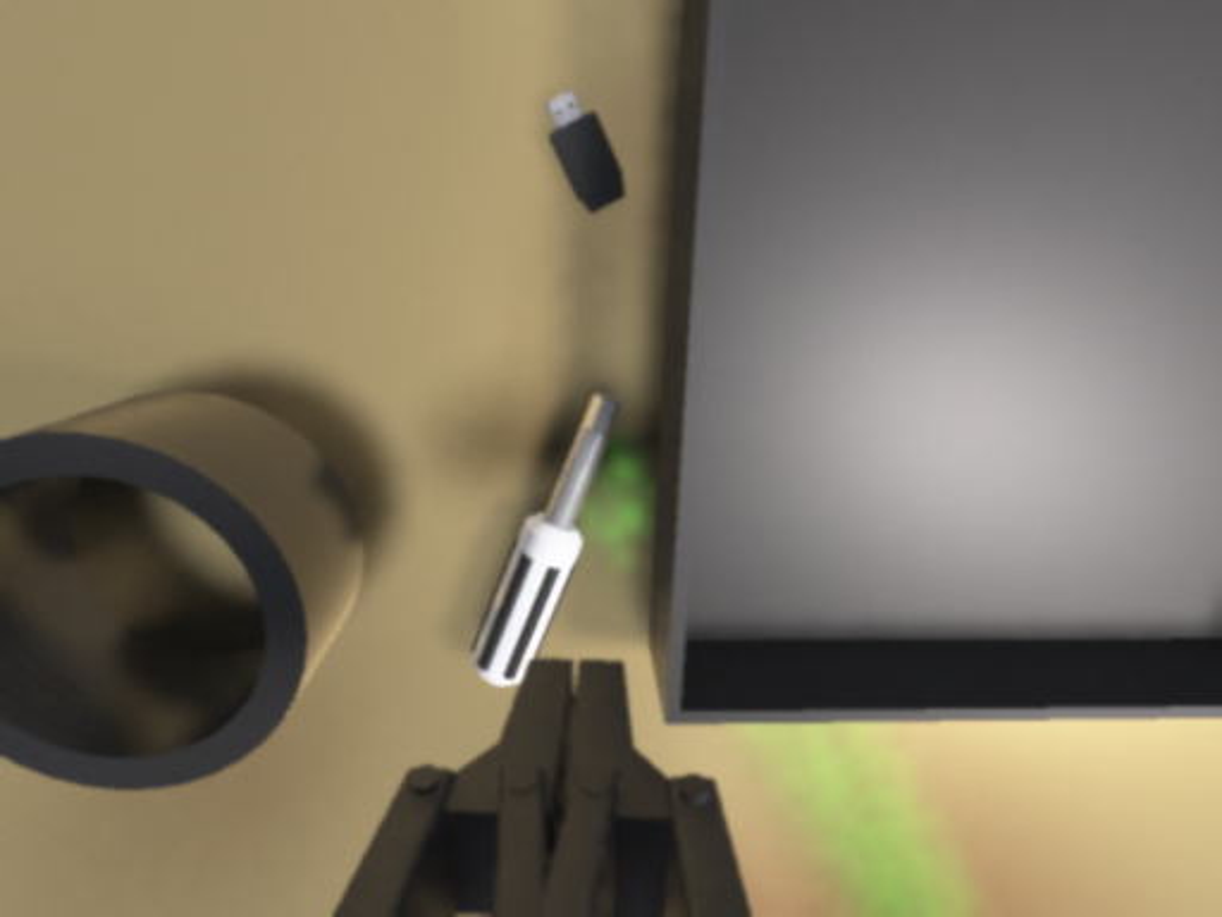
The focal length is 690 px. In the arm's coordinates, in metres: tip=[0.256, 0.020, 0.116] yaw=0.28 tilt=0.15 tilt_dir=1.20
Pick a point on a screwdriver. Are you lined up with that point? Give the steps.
Screwdriver: pixel (540, 559)
Where the gripper would land: (574, 560)
Offset right in the image ≈ -0.010 m
Offset up in the image ≈ 0.003 m
Image right, in the arm's axes = (cos(yaw), sin(yaw)) = (cos(0.28), sin(0.28)) = (0.961, 0.276)
Image up, in the arm's axes = (-sin(yaw), cos(yaw)) = (-0.276, 0.961)
Move = offset right × image right + offset up × image up = -0.010 × (0.961, 0.276) + 0.003 × (-0.276, 0.961) = (-0.010, 0.000) m
New position = tip + move = (0.256, 0.020) + (-0.010, 0.000) = (0.246, 0.020) m
Length of the move = √((-0.010)² + 0.000²) = 0.010 m
Lined up (within 0.02 m)? 0.010 < 0.02, so yes
